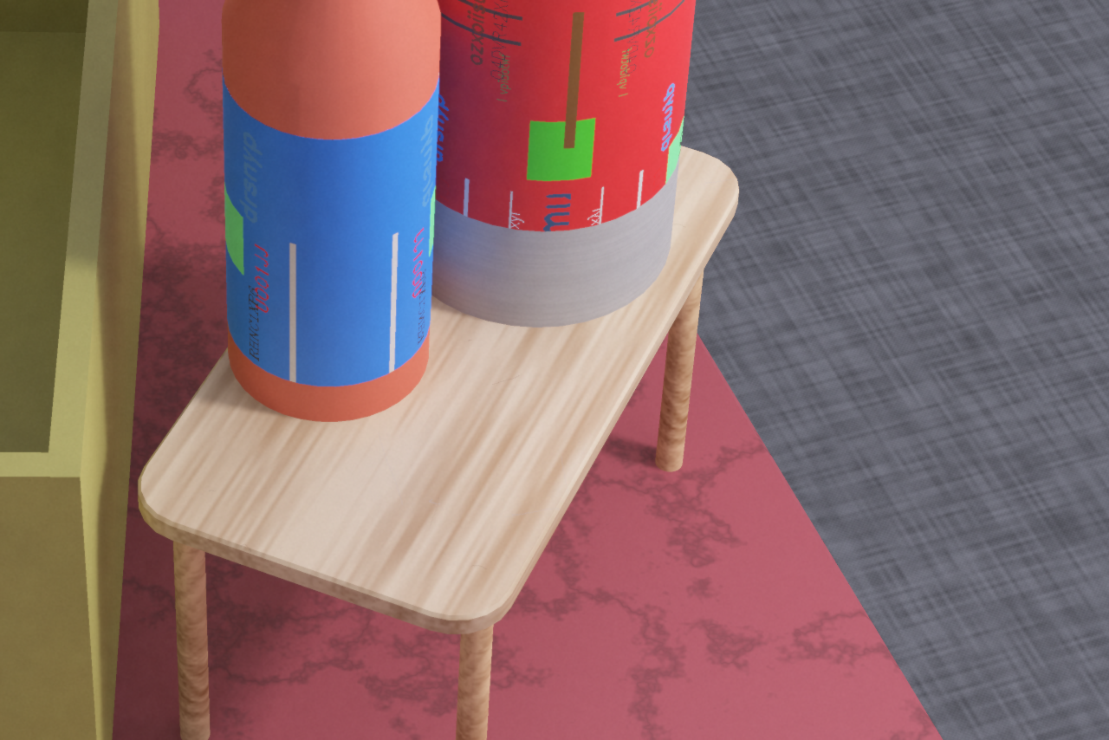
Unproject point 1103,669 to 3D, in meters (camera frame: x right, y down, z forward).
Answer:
(0.316, 0.173, 2.051)

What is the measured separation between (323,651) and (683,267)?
174 millimetres

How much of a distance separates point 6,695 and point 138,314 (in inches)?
9.51

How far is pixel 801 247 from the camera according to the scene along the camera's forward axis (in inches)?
90.26

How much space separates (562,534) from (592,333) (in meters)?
0.126

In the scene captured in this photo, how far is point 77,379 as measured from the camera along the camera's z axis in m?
0.996

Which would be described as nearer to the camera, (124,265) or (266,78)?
(266,78)

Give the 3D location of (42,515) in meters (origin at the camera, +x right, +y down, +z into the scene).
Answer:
(-0.141, 0.040, 0.980)

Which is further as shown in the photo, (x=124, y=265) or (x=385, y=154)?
(x=124, y=265)

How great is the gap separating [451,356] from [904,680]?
0.196 meters

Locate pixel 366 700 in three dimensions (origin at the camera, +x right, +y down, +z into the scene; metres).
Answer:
(-0.060, 0.106, 1.139)

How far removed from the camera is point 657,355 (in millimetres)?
1258

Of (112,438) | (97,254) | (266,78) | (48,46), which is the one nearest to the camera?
(266,78)

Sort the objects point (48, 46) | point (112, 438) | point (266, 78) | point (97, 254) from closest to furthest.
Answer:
point (266, 78), point (97, 254), point (112, 438), point (48, 46)

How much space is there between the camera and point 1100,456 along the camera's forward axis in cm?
217.3

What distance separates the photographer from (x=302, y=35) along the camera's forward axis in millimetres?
960

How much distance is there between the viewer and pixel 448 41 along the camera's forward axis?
1022 mm

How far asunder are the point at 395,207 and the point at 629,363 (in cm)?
11.0

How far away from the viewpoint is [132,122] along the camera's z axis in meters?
1.198

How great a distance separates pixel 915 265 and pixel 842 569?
10.71 inches

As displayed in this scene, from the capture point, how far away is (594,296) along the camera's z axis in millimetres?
1085

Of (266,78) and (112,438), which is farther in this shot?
(112,438)

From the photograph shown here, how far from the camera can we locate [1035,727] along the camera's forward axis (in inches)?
79.44
